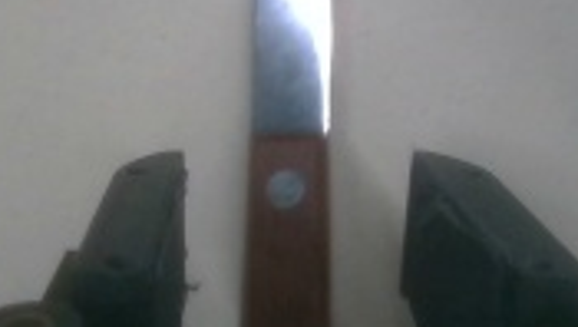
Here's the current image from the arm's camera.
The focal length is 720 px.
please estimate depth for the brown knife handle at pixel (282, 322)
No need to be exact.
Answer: That's 12 cm.
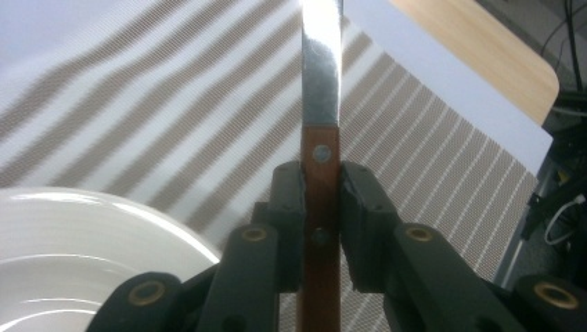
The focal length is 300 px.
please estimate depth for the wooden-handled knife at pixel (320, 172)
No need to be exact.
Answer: That's 9 cm.
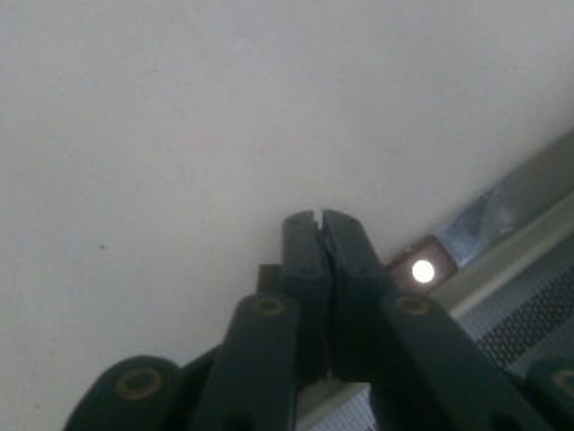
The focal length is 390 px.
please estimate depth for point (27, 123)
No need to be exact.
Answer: That's 12 cm.
